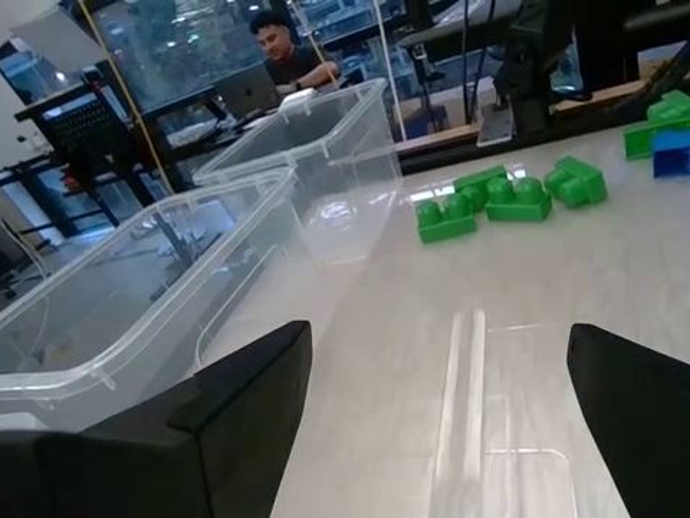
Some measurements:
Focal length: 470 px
The depth of the surface at (117, 107) is 7.8 ft.
The surface at (85, 337) has a depth from the camera of 1.4 ft.
Of the surface at (600, 300) and the surface at (201, 64), the more remote from the camera is the surface at (201, 64).
Seen from the camera, the surface at (335, 268) lies at a depth of 1.8 ft.
The camera's distance to the surface at (68, 147) comes out to 8.2 ft.
The straight-line distance between the surface at (335, 268) and the surface at (117, 107) is 7.4 ft.
The surface at (197, 74) sits 11.7 ft from the camera.
